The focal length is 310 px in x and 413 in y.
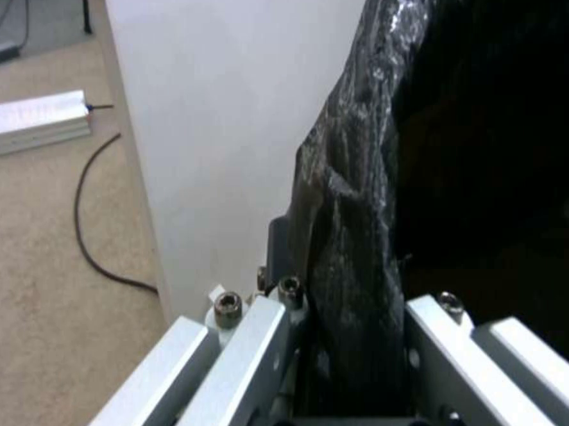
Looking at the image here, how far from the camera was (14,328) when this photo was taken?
517mm

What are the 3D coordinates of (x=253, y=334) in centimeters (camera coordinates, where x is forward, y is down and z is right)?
(8.4, 2.4, -0.8)

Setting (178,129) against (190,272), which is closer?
(178,129)

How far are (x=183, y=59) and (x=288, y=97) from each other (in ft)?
0.586

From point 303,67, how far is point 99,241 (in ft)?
1.620

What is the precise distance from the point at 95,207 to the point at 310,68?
0.544 metres

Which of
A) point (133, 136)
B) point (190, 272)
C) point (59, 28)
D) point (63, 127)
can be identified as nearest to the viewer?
point (133, 136)

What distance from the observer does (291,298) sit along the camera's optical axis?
4.02 inches

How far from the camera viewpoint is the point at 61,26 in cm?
138.4

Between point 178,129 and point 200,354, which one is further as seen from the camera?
point 178,129

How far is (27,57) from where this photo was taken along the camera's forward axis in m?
1.151

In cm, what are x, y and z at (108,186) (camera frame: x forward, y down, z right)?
(75.9, -4.9, -42.3)

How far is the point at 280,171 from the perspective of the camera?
48.8 cm

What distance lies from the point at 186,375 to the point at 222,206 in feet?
1.120

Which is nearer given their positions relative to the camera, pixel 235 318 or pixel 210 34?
pixel 235 318

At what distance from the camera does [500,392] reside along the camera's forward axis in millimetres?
66

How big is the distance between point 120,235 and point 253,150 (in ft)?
1.293

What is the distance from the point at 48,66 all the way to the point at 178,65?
3.791 ft

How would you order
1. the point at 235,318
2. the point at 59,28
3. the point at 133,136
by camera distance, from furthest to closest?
the point at 59,28 > the point at 133,136 > the point at 235,318

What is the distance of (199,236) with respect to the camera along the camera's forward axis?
0.398 m

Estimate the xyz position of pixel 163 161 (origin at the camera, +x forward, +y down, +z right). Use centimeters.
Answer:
(31.7, -3.9, -12.1)

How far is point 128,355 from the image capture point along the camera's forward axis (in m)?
0.502

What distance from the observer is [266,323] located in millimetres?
87
